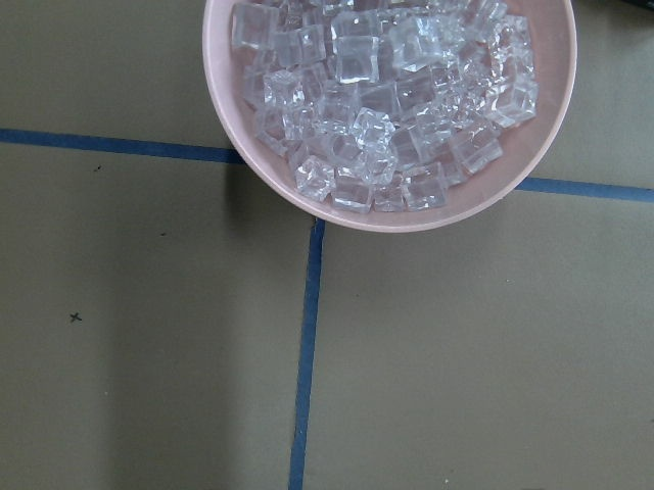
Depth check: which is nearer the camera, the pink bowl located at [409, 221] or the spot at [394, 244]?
The pink bowl located at [409, 221].
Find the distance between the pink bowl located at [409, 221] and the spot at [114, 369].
23.5 cm.
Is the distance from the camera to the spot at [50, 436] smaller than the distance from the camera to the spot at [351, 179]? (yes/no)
No.
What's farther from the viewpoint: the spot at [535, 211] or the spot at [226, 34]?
The spot at [535, 211].
